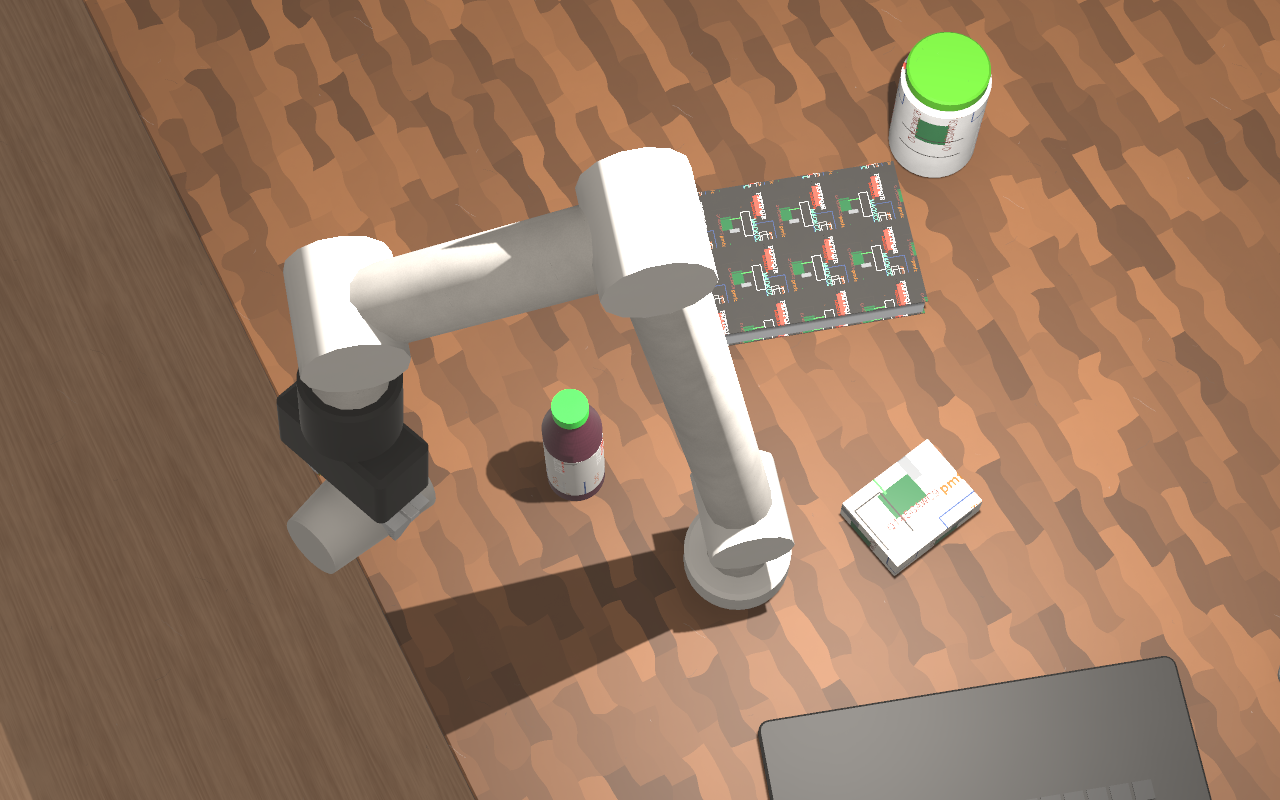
<question>What's the range from the camera to the book at (x=812, y=253)?</question>
<answer>approx. 1.98 m</answer>
<question>Which is farther away in this picture, the surface at (x=370, y=790) or the jar at (x=940, y=104)?</question>
<answer>the surface at (x=370, y=790)</answer>
<question>Where along the depth axis is the surface at (x=532, y=18), counting from the camera?</question>
<answer>approx. 2.10 m</answer>
<question>Is the box at (x=910, y=507) at less than 1.1 m from the camera?</question>
<answer>no</answer>
